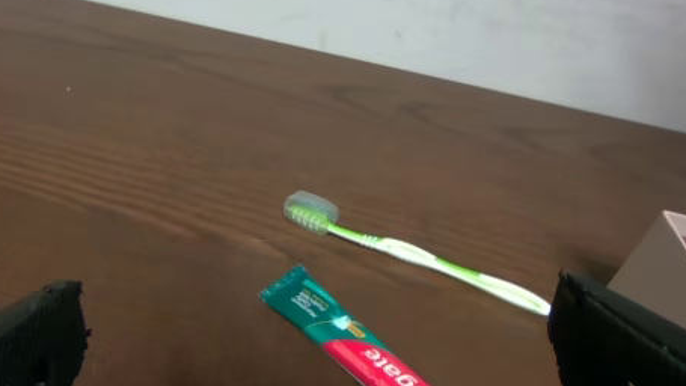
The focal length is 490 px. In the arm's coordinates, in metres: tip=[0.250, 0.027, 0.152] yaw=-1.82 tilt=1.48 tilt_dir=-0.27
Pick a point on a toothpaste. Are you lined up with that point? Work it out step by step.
Toothpaste: pixel (296, 296)
Going straight down, the gripper lands: below the image
Error right in the image ≈ 0.024 m
Error up in the image ≈ 0.131 m
Image right, in the arm's axes = (cos(yaw), sin(yaw)) = (cos(-1.82), sin(-1.82)) = (-0.247, -0.969)
Image up, in the arm's axes = (-sin(yaw), cos(yaw)) = (0.969, -0.247)
Move = error right × image right + error up × image up = 0.024 × (-0.247, -0.969) + 0.131 × (0.969, -0.247) = (0.121, -0.056) m
Goal = tip + move = (0.250, 0.027) + (0.121, -0.056) = (0.371, -0.029) m
Length of the move = √(0.121² + (-0.056)²) = 0.133 m
Lined up (within 0.02 m)? 0.133 ≥ 0.02, so no
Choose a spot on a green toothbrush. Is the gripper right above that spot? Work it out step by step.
Green toothbrush: pixel (309, 210)
Going straight down, the gripper lands: below the image
Error right in the image ≈ 0.033 m
Error up in the image ≈ 0.208 m
Image right, in the arm's axes = (cos(yaw), sin(yaw)) = (cos(-1.82), sin(-1.82)) = (-0.247, -0.969)
Image up, in the arm's axes = (-sin(yaw), cos(yaw)) = (0.969, -0.247)
Move = error right × image right + error up × image up = 0.033 × (-0.247, -0.969) + 0.208 × (0.969, -0.247) = (0.193, -0.083) m
Goal = tip + move = (0.250, 0.027) + (0.193, -0.083) = (0.443, -0.056) m
Length of the move = √(0.193² + (-0.083)²) = 0.210 m
Lined up (within 0.02 m)? 0.210 ≥ 0.02, so no
